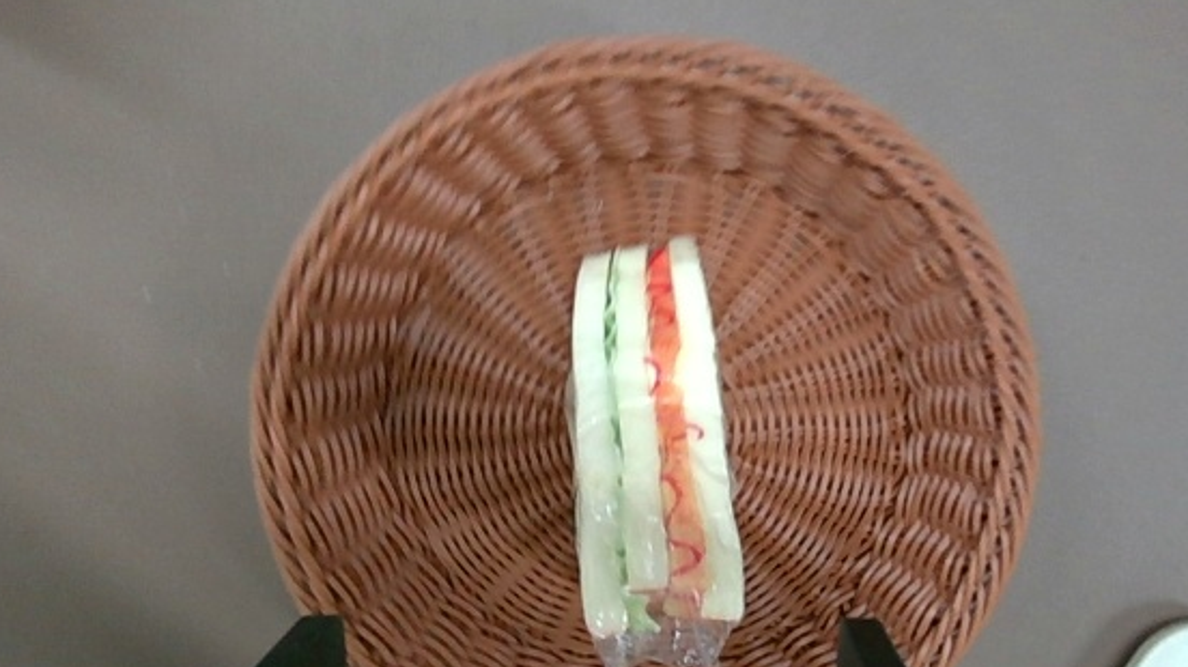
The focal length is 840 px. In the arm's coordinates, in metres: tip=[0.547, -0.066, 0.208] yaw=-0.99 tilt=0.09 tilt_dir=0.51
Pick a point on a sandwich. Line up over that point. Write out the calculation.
Sandwich: pixel (648, 463)
Where the gripper would land: (616, 513)
Gap right in the image ~ 0.010 m
Gap up in the image ~ 0.014 m
Image right, in the arm's axes = (cos(yaw), sin(yaw)) = (cos(-0.99), sin(-0.99)) = (0.549, -0.836)
Image up, in the arm's axes = (-sin(yaw), cos(yaw)) = (0.836, 0.549)
Move = gap right * image right + gap up * image up = 0.010 * (0.549, -0.836) + 0.014 * (0.836, 0.549) = (0.017, -0.001) m
Target = tip + move = (0.547, -0.066) + (0.017, -0.001) = (0.564, -0.067) m
Distance to move = sqrt(0.017**2 + (-0.001)**2) = 0.017 m
Lined up before moving (within 0.02 m)? 0.017 < 0.02, so yes
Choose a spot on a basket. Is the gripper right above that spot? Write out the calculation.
Basket: pixel (397, 267)
Where the gripper would land: (616, 513)
Gap right in the image ~ -0.090 m
Gap up in the image ~ 0.078 m
Image right, in the arm's axes = (cos(yaw), sin(yaw)) = (cos(-0.99), sin(-0.99)) = (0.549, -0.836)
Image up, in the arm's axes = (-sin(yaw), cos(yaw)) = (0.836, 0.549)
Move = gap right * image right + gap up * image up = -0.090 * (0.549, -0.836) + 0.078 * (0.836, 0.549) = (0.016, 0.118) m
Target = tip + move = (0.547, -0.066) + (0.016, 0.118) = (0.563, 0.052) m
Distance to move = sqrt(0.016**2 + 0.118**2) = 0.119 m
Lined up (within 0.02 m)? 0.119 >= 0.02, so no
